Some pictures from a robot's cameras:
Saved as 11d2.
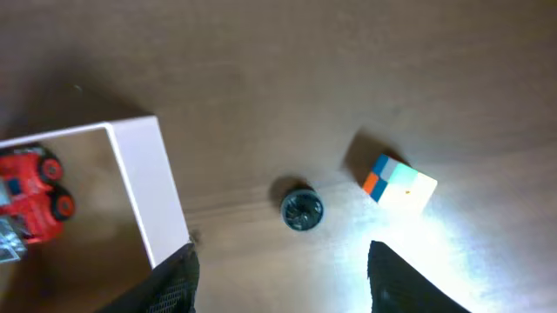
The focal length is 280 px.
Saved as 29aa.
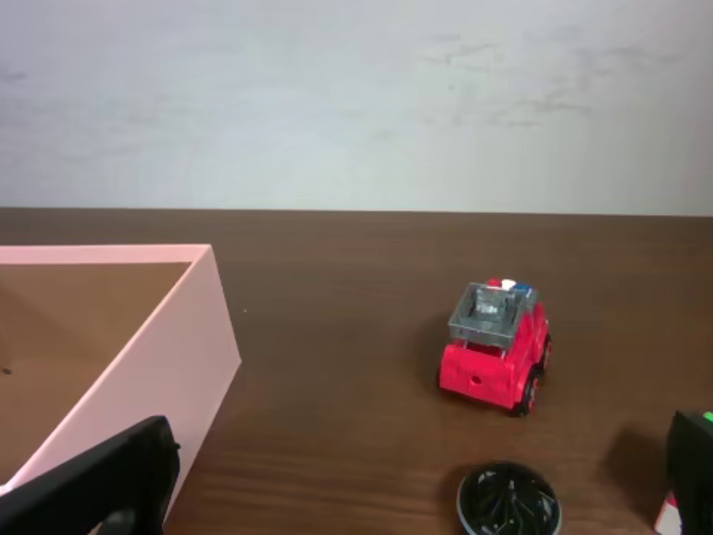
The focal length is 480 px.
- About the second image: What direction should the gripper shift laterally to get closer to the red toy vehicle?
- Right
